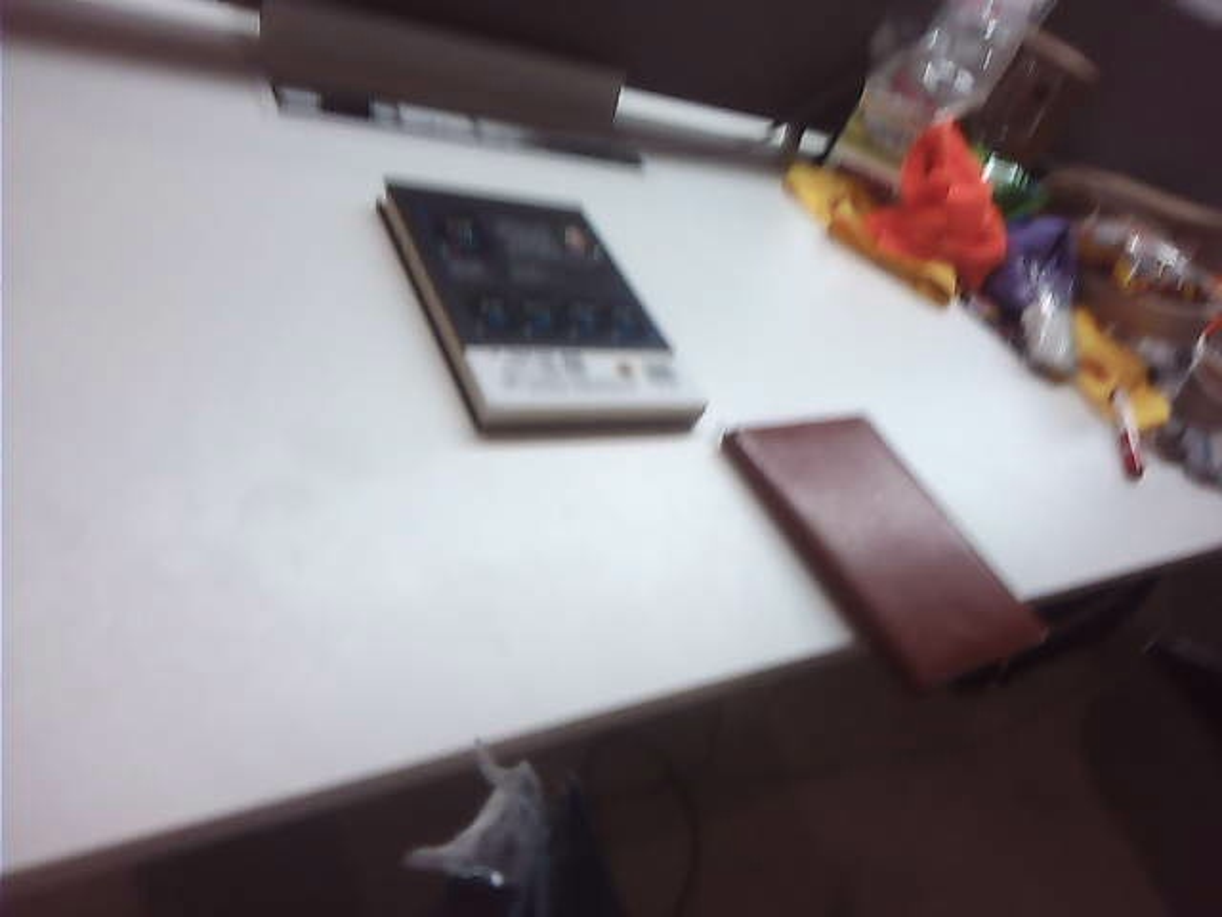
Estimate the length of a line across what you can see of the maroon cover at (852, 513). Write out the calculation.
True span ≈ 21.3 cm
Opposite edges: (777, 427), (984, 664)
Span in pixels = √((984 - 777)² + (664 - 427)²) = 315 px
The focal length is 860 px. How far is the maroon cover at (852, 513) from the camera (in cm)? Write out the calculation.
Distance = focal length × true span / span in pixels = 860 × 21.3 / 315 = 58.2 cm
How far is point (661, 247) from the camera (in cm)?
81.3
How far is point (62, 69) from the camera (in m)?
0.626
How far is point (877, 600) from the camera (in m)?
0.553
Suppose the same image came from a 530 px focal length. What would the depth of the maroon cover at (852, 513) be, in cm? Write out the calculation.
Distance = focal length × true span / span in pixels = 530 × 21.3 / 315 = 35.8 cm
